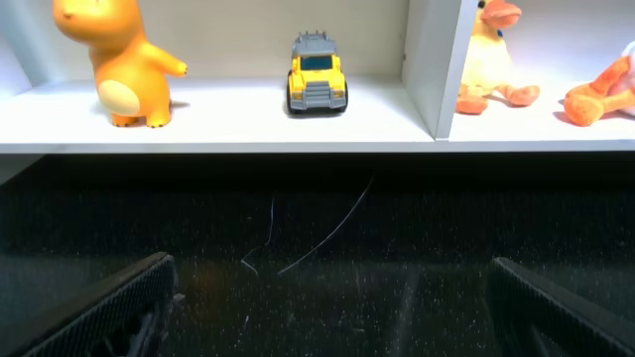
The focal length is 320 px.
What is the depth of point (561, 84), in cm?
40.9
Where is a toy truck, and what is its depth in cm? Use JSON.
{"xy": [316, 88], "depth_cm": 31.9}
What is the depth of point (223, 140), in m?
0.300
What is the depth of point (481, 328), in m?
0.242
